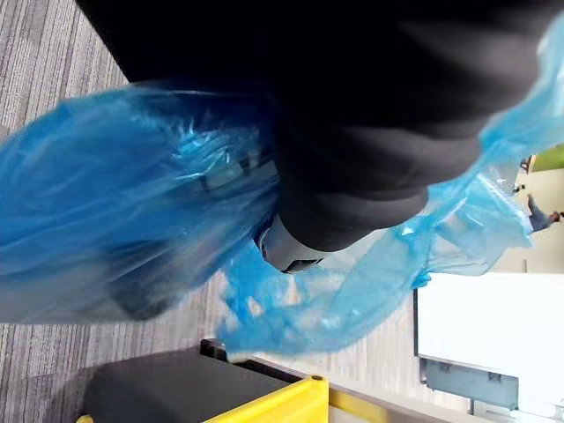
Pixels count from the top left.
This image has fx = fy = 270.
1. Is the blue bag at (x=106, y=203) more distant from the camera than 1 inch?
Yes.
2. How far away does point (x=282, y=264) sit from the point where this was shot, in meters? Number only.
0.102
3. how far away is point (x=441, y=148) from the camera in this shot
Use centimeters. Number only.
5.1
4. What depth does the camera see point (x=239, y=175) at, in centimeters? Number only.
7.7
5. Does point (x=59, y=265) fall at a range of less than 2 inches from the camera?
No.
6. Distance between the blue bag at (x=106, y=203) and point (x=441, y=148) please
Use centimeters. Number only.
8.8
